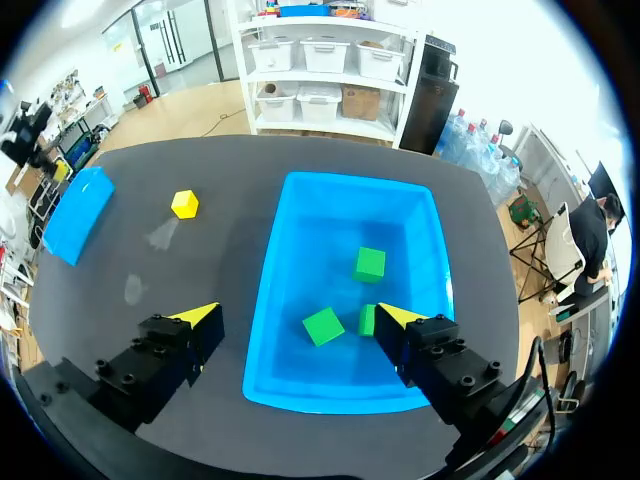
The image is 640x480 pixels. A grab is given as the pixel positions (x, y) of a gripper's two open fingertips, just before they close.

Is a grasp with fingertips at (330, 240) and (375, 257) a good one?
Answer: No

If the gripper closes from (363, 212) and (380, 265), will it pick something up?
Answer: No

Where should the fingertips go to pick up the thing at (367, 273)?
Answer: [[344, 264], [387, 273]]

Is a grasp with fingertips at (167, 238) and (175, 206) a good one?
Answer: No

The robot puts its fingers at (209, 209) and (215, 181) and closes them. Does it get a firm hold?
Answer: No

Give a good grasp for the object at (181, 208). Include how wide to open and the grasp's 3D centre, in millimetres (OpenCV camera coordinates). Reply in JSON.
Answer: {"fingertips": [[175, 217], [201, 207]], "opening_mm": 48, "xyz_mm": [-183, -32, 287]}

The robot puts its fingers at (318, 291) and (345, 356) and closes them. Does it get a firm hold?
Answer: Yes

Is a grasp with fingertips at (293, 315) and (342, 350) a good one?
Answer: No

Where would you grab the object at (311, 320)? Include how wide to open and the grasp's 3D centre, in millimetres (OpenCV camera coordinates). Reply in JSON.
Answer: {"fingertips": [[299, 340], [343, 316]], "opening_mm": 52, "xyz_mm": [16, 98, 201]}

